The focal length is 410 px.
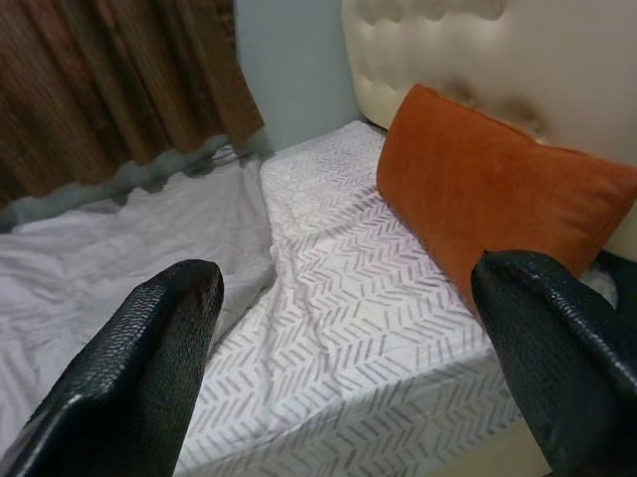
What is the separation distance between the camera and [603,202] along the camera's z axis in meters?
0.400

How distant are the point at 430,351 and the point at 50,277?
0.886 m

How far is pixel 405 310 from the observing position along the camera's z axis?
587mm

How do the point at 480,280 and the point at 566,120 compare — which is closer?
the point at 480,280

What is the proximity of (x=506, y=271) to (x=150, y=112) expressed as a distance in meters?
1.229

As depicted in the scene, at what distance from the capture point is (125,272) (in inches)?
34.23

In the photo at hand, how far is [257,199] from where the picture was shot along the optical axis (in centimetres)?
101.7

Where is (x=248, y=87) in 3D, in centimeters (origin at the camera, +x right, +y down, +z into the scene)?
(-21.1, -43.8, 115.2)

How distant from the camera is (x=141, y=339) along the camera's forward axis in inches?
2.53

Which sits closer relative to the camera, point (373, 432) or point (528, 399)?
point (528, 399)

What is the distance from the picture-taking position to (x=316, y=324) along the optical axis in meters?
0.606

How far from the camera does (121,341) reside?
63 mm

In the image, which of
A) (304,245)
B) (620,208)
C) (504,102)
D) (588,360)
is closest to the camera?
(588,360)

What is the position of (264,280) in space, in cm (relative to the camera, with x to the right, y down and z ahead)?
(-10.1, 7.5, 70.9)

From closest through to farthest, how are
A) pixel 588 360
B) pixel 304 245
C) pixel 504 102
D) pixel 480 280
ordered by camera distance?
pixel 588 360 → pixel 480 280 → pixel 504 102 → pixel 304 245

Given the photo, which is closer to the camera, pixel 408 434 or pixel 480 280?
pixel 480 280

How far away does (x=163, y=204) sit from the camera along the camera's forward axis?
1.122m

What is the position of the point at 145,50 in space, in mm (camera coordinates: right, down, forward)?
(-449, -485, 1012)

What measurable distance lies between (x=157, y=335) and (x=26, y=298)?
1.031 meters

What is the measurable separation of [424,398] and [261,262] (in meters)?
0.373

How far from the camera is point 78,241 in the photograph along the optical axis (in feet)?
3.450

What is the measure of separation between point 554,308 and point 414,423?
53.0cm

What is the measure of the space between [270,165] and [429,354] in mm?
849
